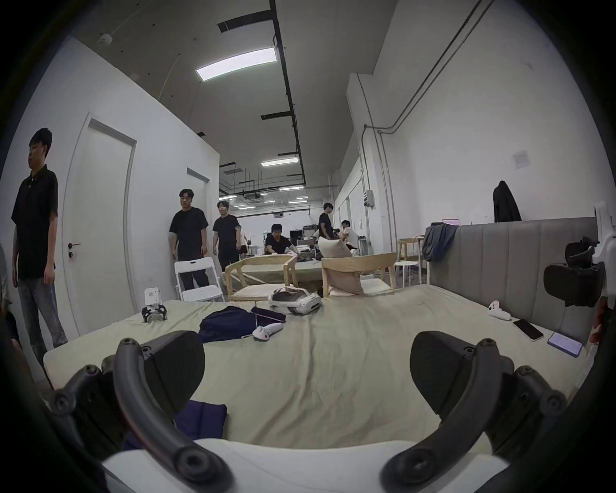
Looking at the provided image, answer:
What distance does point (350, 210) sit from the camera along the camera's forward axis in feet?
21.01

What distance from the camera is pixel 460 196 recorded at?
74.99 inches

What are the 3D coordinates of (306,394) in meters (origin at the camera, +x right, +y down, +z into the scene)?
(-0.004, 0.349, 0.340)

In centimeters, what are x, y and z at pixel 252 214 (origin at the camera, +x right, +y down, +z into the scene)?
(-242.6, -142.9, 757.2)

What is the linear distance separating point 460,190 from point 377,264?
2.10 metres

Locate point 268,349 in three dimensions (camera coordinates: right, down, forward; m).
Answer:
(-0.136, 0.351, 0.556)

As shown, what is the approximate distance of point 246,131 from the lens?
555.6cm

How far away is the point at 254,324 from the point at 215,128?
6.99 m

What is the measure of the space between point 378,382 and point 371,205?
13.674 feet

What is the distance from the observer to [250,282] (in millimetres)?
2139

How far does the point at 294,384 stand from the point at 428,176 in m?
3.48

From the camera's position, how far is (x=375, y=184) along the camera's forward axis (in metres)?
3.81

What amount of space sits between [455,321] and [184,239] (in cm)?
286.2

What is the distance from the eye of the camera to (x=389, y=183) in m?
3.61

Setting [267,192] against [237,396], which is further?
[267,192]

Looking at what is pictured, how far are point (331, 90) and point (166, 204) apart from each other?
5283 mm

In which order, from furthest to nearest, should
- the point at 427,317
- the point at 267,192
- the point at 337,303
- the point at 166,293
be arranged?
1. the point at 267,192
2. the point at 166,293
3. the point at 337,303
4. the point at 427,317

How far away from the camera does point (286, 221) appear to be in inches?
288.65

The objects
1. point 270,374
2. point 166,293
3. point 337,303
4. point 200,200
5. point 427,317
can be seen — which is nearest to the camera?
point 270,374

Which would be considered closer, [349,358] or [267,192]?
[349,358]

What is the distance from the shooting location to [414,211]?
132.59 inches

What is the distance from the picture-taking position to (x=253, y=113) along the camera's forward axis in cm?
469.3

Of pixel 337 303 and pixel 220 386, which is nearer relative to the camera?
pixel 220 386
